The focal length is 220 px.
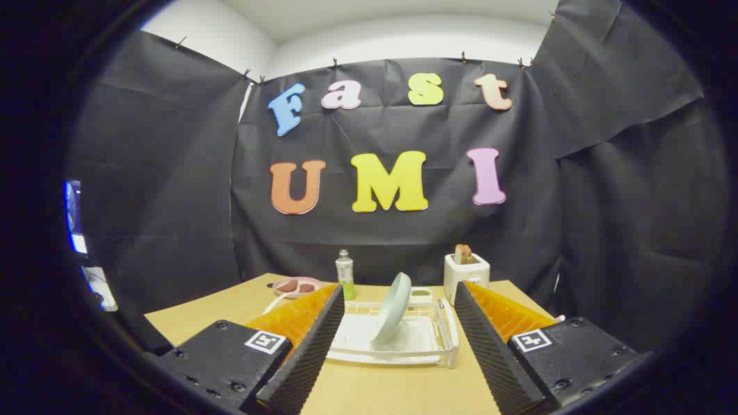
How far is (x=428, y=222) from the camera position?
0.969m

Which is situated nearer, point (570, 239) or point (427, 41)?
point (570, 239)

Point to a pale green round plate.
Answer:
(392, 306)

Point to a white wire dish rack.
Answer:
(409,339)

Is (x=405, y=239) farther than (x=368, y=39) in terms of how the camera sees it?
No

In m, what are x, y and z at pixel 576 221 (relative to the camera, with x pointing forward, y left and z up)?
(0.663, -0.907, -0.087)

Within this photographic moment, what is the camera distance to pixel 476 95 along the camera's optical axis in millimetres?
964

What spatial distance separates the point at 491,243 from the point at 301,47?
6.421 ft

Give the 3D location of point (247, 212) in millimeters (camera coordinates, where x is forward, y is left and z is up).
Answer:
(1043, 641, -32)

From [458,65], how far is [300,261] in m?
1.520

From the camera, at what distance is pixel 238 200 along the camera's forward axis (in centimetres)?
105.7

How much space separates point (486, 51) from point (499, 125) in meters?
0.689

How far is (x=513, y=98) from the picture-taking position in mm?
906

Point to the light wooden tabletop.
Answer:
(381, 388)

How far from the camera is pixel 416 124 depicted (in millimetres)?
1002

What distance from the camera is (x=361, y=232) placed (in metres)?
1.001

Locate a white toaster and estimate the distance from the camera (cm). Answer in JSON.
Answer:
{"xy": [467, 273], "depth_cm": 59.7}

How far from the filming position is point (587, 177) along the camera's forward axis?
573mm

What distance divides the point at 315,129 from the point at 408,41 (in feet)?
3.065

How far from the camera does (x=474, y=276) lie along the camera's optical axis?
0.591m

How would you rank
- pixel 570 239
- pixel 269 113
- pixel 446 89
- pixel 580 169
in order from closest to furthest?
1. pixel 580 169
2. pixel 570 239
3. pixel 446 89
4. pixel 269 113

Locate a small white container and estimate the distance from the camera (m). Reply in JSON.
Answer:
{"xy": [419, 295], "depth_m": 0.754}

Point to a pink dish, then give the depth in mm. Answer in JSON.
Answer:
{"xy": [295, 285], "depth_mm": 815}
